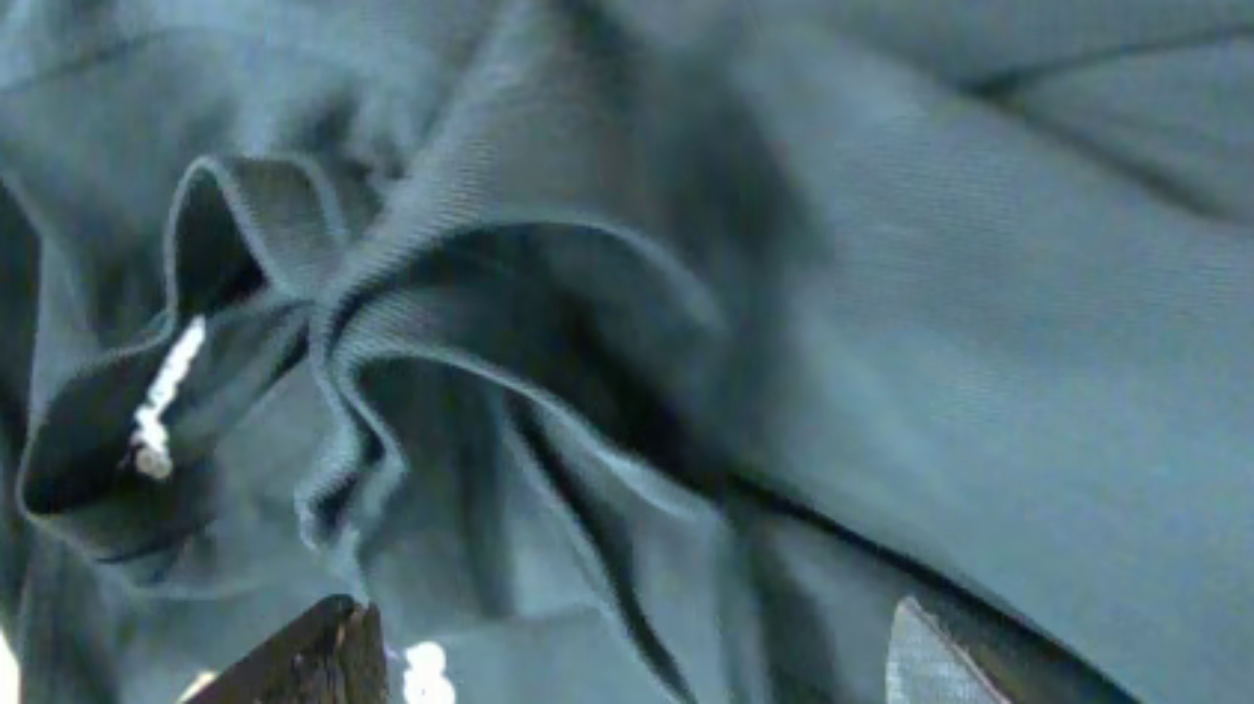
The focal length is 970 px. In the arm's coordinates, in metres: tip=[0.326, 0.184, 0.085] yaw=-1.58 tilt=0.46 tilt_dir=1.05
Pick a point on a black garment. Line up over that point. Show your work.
Black garment: pixel (806, 251)
Where the gripper would land: (814, 413)
Error right in the image ≈ -0.002 m
Error up in the image ≈ 0.027 m
Image right, in the arm's axes = (cos(yaw), sin(yaw)) = (cos(-1.58), sin(-1.58)) = (-0.009, -1.000)
Image up, in the arm's axes = (-sin(yaw), cos(yaw)) = (1.000, -0.009)
Move = error right × image right + error up × image up = -0.002 × (-0.009, -1.000) + 0.027 × (1.000, -0.009) = (0.027, 0.002) m
Target = tip + move = (0.326, 0.184) + (0.027, 0.002) = (0.353, 0.186) m
Distance to move = √(0.027² + 0.002²) = 0.027 m
Lined up before moving (within 0.02 m)? 0.027 ≥ 0.02, so no
